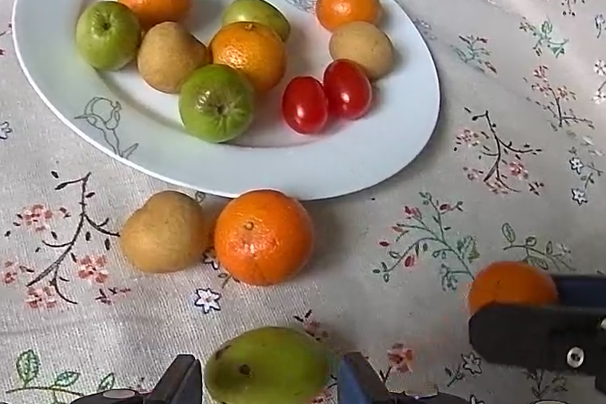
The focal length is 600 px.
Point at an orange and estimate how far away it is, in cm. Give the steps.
Location: (264, 237)
Opposite edges: (213, 237), (312, 237)
Size in the image = 312 - 213 = 99 px
Actual size ≈ 3.2 cm
Distance = focal length · actual size / size in the image = 600 · 3.2 / 99 = 19.4 cm
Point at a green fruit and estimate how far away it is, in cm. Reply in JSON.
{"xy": [269, 370], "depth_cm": 16.6}
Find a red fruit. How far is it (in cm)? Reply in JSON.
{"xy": [348, 92], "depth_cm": 25.1}
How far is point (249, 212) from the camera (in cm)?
19.3
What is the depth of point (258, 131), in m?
0.243
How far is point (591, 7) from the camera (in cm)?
33.9
